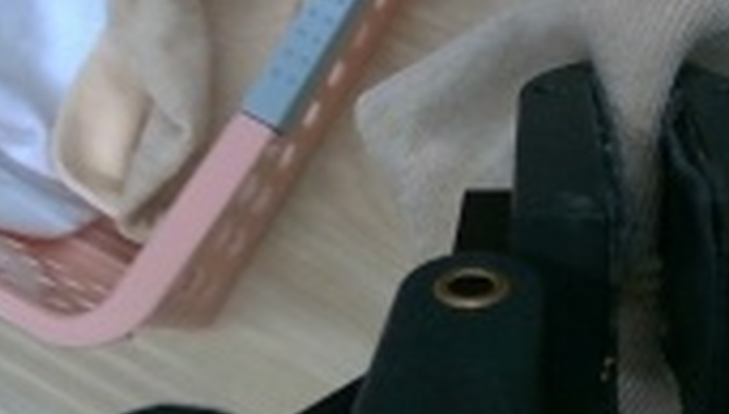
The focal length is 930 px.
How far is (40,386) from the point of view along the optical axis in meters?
0.317

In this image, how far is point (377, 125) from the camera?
165 millimetres

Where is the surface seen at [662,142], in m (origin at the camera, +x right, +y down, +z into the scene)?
(0.032, -0.007, 0.097)

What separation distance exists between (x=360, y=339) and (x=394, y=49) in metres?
0.097

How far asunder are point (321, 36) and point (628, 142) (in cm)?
14.6

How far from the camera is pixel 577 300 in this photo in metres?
0.079

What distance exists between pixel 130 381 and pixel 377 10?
0.138m

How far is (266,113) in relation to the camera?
0.767 ft

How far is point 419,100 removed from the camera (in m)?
0.159

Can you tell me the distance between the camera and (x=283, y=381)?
304 mm

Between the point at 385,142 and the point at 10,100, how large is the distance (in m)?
0.182

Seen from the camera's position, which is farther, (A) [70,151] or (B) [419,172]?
(A) [70,151]

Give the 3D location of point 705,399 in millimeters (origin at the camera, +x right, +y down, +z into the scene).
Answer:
(30, 17, 80)

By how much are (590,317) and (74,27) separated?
0.286 metres

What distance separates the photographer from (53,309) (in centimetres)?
24.0

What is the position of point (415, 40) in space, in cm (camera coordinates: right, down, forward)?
(1.8, -5.7, 31.9)

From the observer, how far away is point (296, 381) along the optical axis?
0.994 ft

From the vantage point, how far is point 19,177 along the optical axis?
0.324 metres

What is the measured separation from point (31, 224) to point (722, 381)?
10.69 inches
